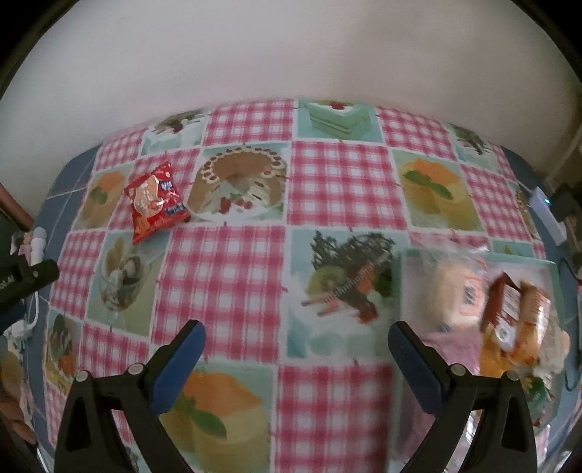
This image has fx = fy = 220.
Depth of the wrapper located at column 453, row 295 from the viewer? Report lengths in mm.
130
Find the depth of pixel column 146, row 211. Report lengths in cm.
19.2
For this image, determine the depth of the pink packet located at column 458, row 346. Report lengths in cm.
11.3
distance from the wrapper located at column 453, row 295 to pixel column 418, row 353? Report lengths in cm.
8.5
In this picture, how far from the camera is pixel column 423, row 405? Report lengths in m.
0.061
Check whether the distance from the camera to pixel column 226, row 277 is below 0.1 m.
Nope
